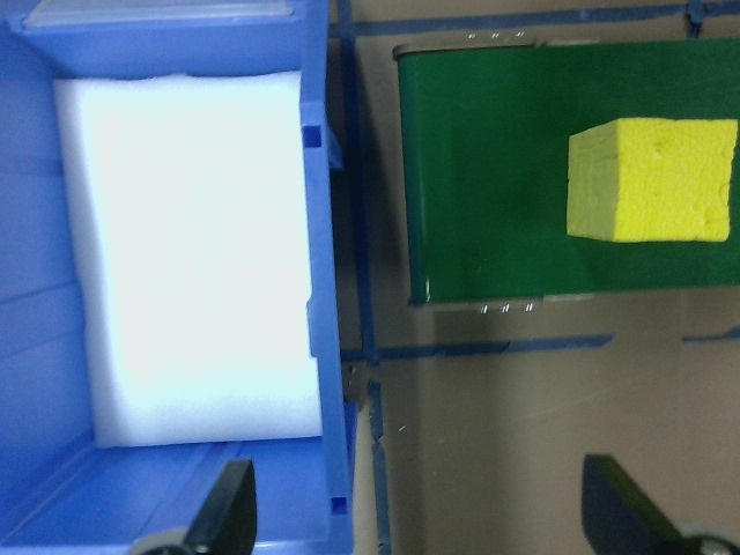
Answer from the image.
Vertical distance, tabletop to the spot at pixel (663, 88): 7.1cm
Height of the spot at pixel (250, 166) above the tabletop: 3.3cm
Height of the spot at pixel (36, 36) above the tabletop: 6.3cm
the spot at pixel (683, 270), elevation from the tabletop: 7.4cm
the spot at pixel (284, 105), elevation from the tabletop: 3.2cm
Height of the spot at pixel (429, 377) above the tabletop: 0.0cm
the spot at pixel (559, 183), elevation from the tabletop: 7.2cm
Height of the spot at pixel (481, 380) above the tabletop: 0.0cm
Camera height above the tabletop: 39.4cm
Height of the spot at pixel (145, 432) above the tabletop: 3.8cm
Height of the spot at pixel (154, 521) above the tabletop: 12.3cm
